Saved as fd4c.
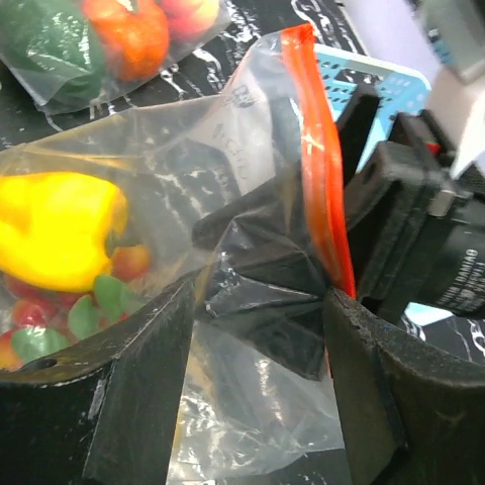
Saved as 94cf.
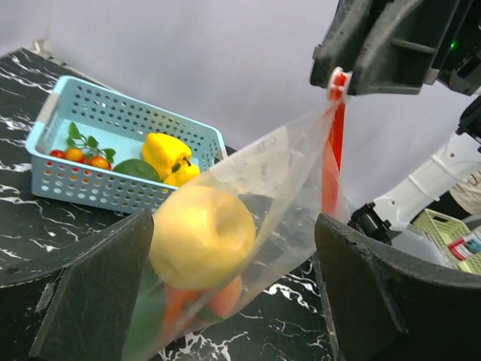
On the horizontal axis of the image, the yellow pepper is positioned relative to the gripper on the left.
